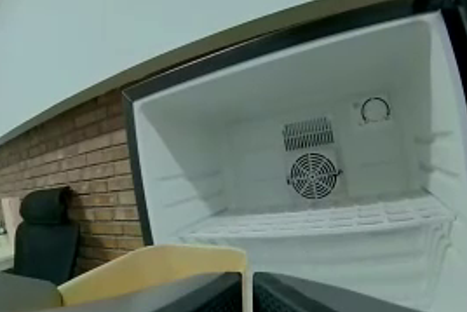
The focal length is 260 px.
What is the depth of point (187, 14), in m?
0.660
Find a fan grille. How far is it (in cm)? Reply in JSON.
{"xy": [312, 176], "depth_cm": 45.6}
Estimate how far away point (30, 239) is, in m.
0.997
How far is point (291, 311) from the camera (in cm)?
7.7
